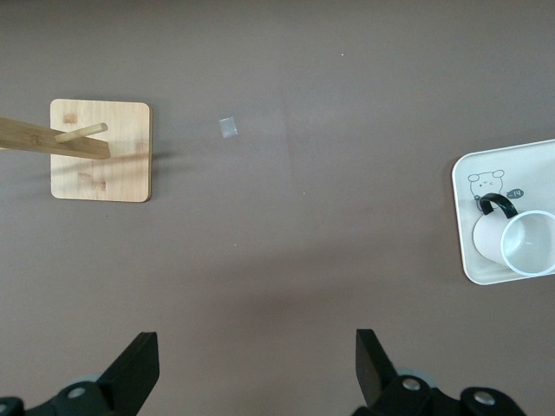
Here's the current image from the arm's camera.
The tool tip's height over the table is 15.5 in.
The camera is 21.8 in above the table.
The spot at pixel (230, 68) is 0.0 in above the table.
